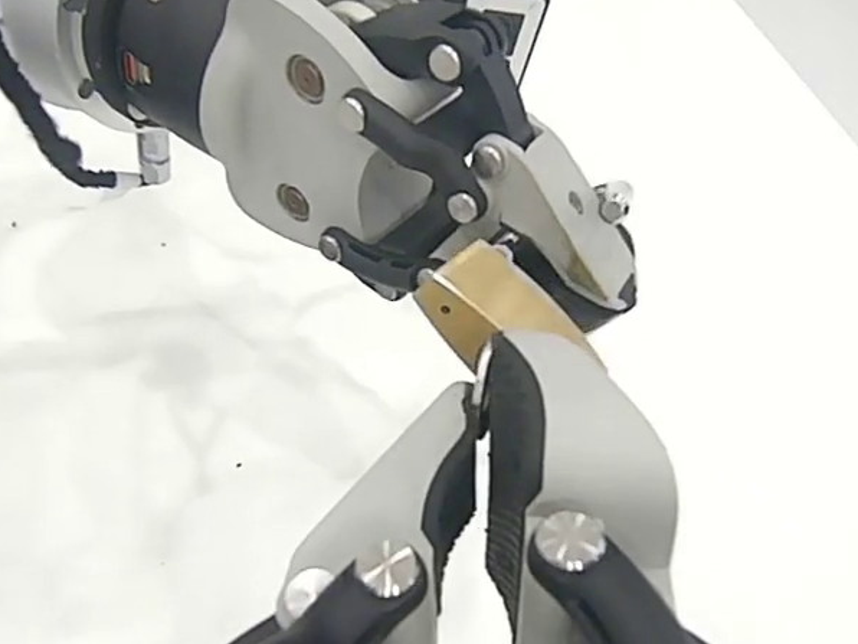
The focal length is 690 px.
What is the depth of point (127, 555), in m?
0.323
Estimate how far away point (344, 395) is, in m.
0.364
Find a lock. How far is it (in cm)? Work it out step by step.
Location: (481, 303)
Opposite edges: (464, 363), (543, 290)
Span in the image = √((543 − 464)² + (363 − 290)²) = 108 px
Real span ≈ 2.5 cm
Depth = focal length × real span ÷ span in the image = 690 × 2.5 ÷ 108 = 16.0 cm
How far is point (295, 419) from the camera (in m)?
0.357
